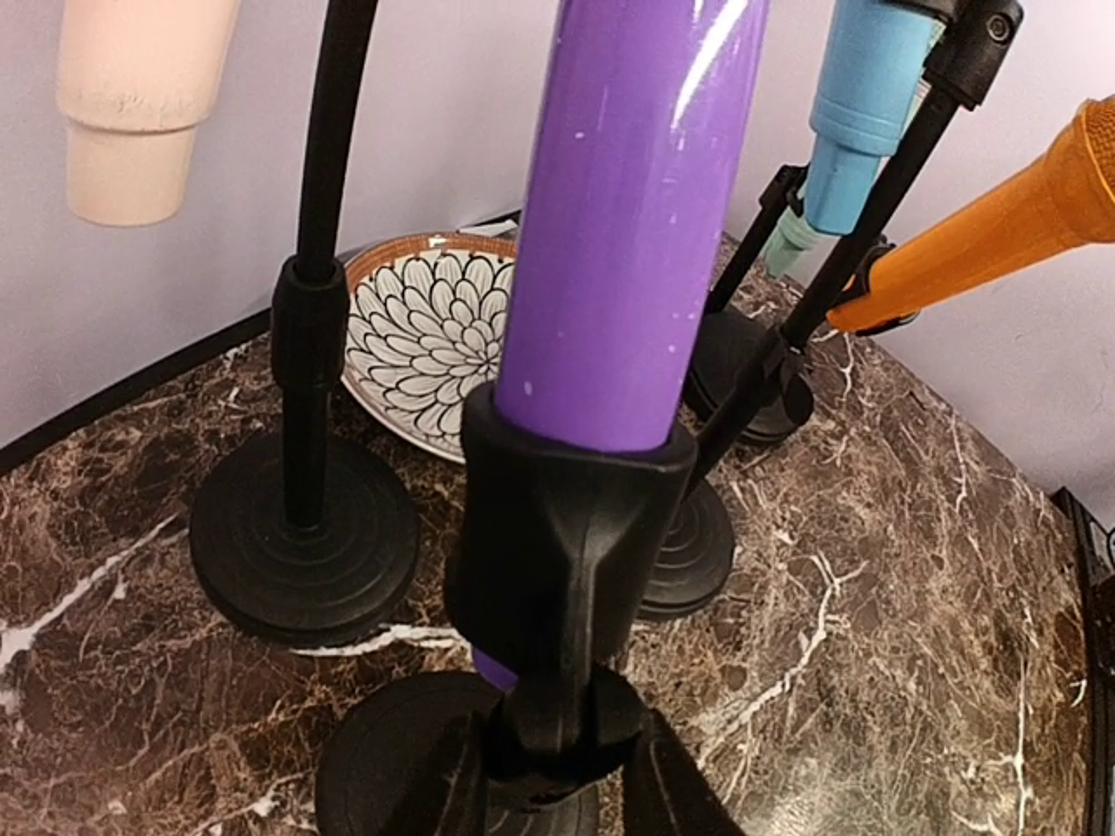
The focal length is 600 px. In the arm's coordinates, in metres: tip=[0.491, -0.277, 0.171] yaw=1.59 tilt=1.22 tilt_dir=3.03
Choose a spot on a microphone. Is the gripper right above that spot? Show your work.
Microphone: pixel (880, 39)
Spot straight below the gripper: (557, 737)
Gap right in the image ≈ 0.066 m
Gap up in the image ≈ 0.150 m
Image right, in the arm's axes = (cos(yaw), sin(yaw)) = (cos(1.59), sin(1.59)) = (-0.019, 1.000)
Image up, in the arm's axes = (-sin(yaw), cos(yaw)) = (-1.000, -0.019)
Move = gap right × image right + gap up × image up = 0.066 × (-0.019, 1.000) + 0.150 × (-1.000, -0.019) = (-0.151, 0.063) m
Goal = tip + move = (0.491, -0.277) + (-0.151, 0.063) = (0.340, -0.214) m
Distance to move = √((-0.151)² + 0.063²) = 0.164 m
Lined up (within 0.02 m)? 0.164 ≥ 0.02, so no
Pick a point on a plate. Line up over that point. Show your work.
Plate: pixel (427, 314)
Spot straight below the gripper: (557, 737)
Gap right in the image ≈ -0.035 m
Gap up in the image ≈ 0.290 m
Image right, in the arm's axes = (cos(yaw), sin(yaw)) = (cos(1.59), sin(1.59)) = (-0.019, 1.000)
Image up, in the arm's axes = (-sin(yaw), cos(yaw)) = (-1.000, -0.019)
Move = gap right × image right + gap up × image up = -0.035 × (-0.019, 1.000) + 0.290 × (-1.000, -0.019) = (-0.289, -0.041) m
Goal = tip + move = (0.491, -0.277) + (-0.289, -0.041) = (0.202, -0.318) m
Distance to move = √((-0.289)² + (-0.041)²) = 0.292 m
Lined up before moving (within 0.02 m)? 0.292 ≥ 0.02, so no
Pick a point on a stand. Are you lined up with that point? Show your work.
Stand: pixel (304, 561)
Spot straight below the gripper: (557, 737)
Gap right in the image ≈ -0.065 m
Gap up in the image ≈ 0.098 m
Image right, in the arm's axes = (cos(yaw), sin(yaw)) = (cos(1.59), sin(1.59)) = (-0.019, 1.000)
Image up, in the arm's axes = (-sin(yaw), cos(yaw)) = (-1.000, -0.019)
Move = gap right × image right + gap up × image up = -0.065 × (-0.019, 1.000) + 0.098 × (-1.000, -0.019) = (-0.097, -0.067) m
Goal = tip + move = (0.491, -0.277) + (-0.097, -0.067) = (0.394, -0.344) m
Distance to move = √((-0.097)² + (-0.067)²) = 0.118 m
Lined up (within 0.02 m)? 0.118 ≥ 0.02, so no
